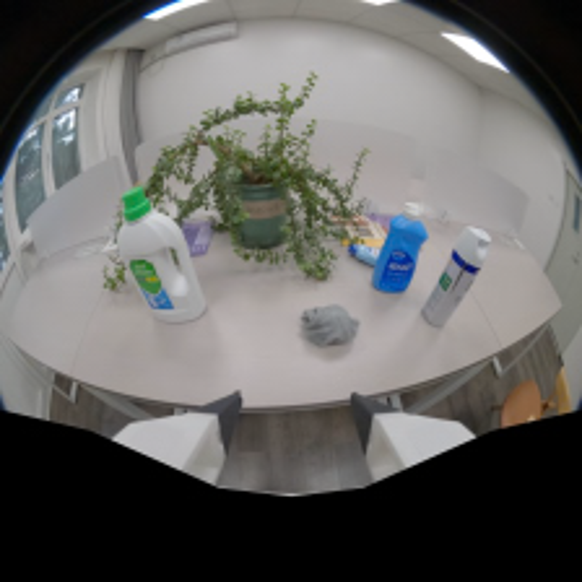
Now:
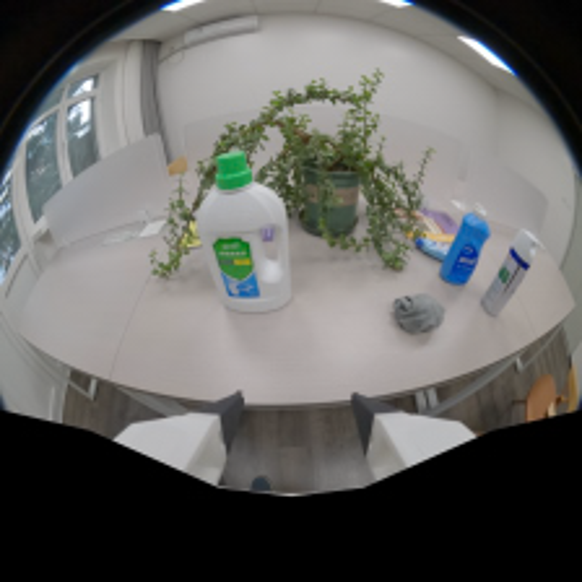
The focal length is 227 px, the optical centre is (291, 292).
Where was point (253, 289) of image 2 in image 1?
[166, 302]
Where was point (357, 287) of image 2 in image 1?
[272, 298]
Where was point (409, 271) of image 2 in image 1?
[334, 280]
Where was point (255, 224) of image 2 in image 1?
[153, 248]
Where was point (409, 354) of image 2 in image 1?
[314, 367]
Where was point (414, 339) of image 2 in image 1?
[322, 352]
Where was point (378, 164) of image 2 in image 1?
[304, 173]
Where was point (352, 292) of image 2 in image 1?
[266, 303]
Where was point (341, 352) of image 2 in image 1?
[243, 361]
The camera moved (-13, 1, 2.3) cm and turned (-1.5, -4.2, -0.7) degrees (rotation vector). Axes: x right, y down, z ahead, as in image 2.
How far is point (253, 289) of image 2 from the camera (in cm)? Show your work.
In image 1: (166, 302)
Lens distortion: too large to triangulate
Depth by eye: about 34.5 cm
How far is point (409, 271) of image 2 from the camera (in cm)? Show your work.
In image 1: (334, 280)
Lens distortion: too large to triangulate
Depth by eye: about 45.1 cm
